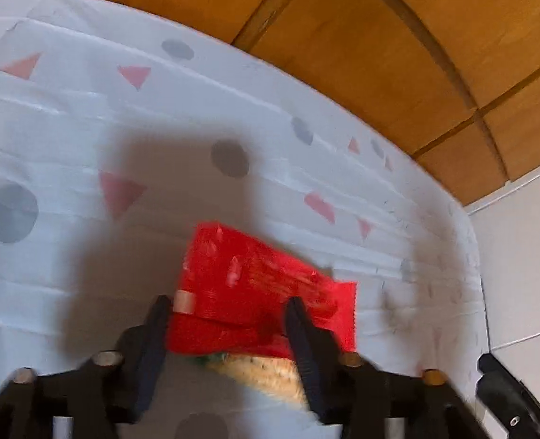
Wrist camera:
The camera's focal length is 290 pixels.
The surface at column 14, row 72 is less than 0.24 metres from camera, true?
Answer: Yes
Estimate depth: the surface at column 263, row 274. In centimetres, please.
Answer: The camera is 13.6 centimetres from the surface at column 263, row 274.
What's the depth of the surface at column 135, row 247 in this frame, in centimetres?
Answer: Depth: 13.1 centimetres.
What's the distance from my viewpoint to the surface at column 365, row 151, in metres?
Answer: The depth is 0.352 metres.
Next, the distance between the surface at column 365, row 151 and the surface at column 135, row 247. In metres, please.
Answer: 0.307 metres
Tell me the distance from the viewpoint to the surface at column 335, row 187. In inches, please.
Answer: Estimated at 10.6 inches.
